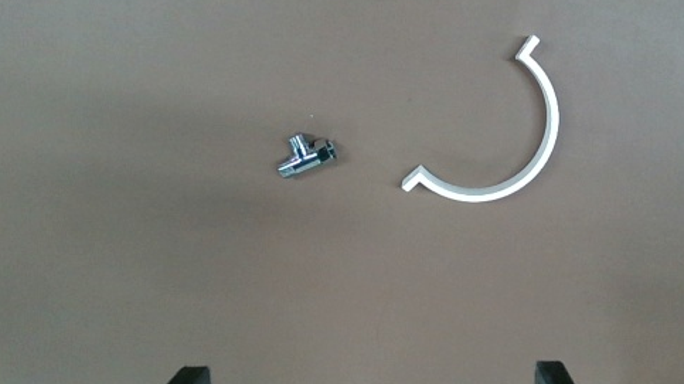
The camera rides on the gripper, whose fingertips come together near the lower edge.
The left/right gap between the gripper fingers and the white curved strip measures 2 centimetres to the right.
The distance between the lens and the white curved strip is 55 centimetres.
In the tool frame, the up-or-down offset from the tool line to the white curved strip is 2 centimetres up.
